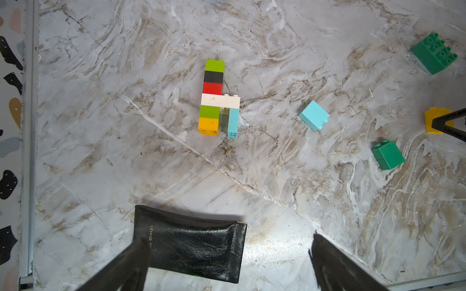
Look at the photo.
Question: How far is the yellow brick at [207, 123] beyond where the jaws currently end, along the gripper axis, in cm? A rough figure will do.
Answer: 19 cm.

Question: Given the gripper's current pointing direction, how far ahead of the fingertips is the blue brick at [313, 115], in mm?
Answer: 223 mm.

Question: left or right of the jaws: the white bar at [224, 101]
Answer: Left.

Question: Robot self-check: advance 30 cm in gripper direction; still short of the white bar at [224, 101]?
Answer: No.

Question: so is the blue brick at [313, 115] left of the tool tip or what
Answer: No.

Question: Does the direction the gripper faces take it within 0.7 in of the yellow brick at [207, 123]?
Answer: No.

